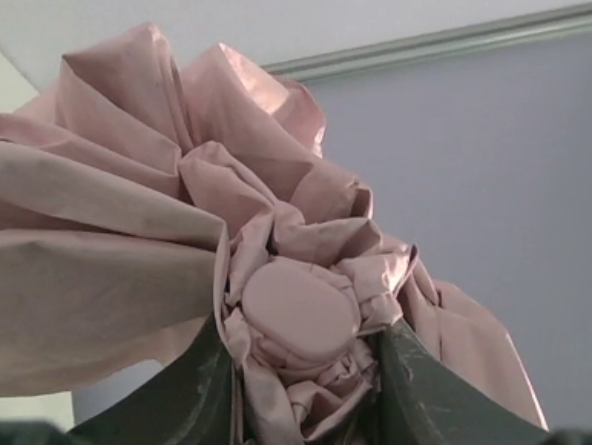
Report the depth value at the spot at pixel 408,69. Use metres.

0.971 metres

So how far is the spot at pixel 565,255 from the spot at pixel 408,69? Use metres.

0.381 metres

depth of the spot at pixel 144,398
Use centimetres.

9.0 centimetres

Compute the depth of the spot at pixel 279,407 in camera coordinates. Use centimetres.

10.7 centimetres

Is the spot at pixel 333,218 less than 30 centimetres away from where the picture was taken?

yes

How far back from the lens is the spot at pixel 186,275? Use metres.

0.135 metres

